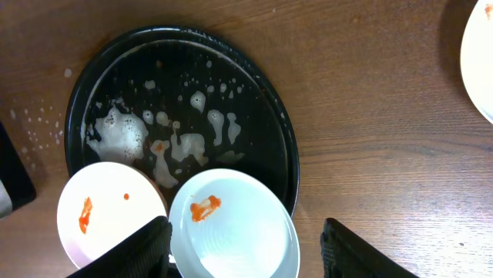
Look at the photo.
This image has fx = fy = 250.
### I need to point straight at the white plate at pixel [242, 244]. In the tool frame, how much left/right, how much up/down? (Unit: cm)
left 0.4; down 19.6

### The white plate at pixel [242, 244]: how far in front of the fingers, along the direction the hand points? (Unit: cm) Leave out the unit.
17.3

